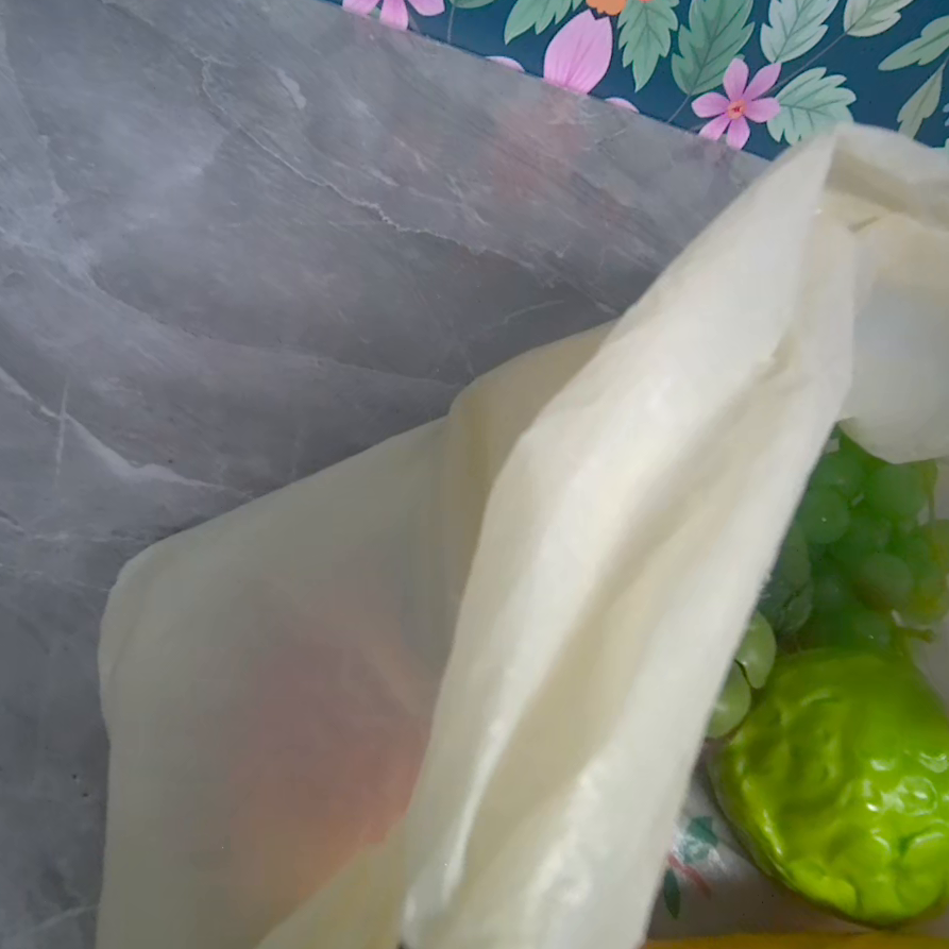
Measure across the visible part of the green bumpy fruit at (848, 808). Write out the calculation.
Actual span ≈ 6.6 cm
Endpoints: (795, 891), (928, 685)
Apparent span = √((928 − 795)² + (891 − 685)²) = 245 px
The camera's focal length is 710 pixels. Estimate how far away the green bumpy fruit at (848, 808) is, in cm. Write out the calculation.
Depth = focal length × actual span / apparent span = 710 × 6.6 / 245 = 19.1 cm
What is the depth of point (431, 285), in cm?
29.5
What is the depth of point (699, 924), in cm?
20.6
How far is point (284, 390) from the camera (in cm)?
24.2
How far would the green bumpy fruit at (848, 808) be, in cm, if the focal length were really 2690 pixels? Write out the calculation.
Depth = focal length × actual span / apparent span = 2690 × 6.6 / 245 = 72.5 cm
